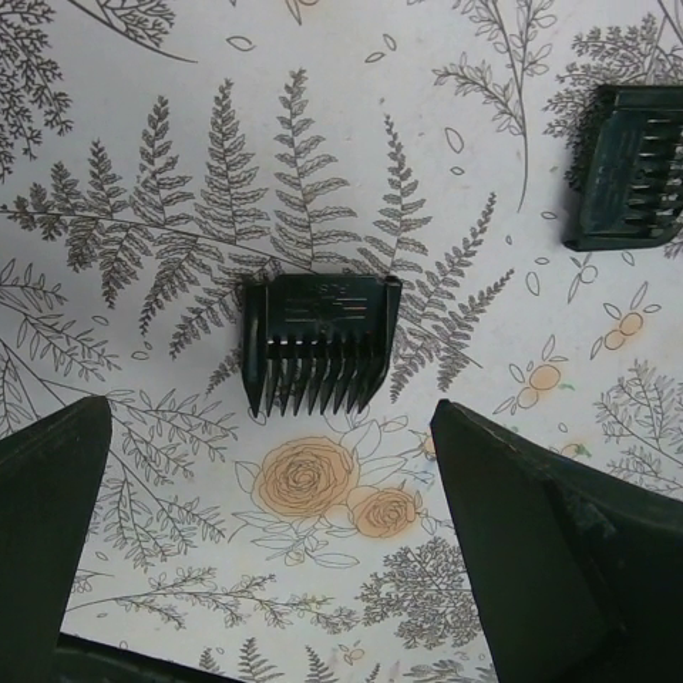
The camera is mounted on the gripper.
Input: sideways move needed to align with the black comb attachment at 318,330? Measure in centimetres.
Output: right 1.4 centimetres
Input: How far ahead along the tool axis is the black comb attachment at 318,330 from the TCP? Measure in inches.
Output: about 1.3 inches
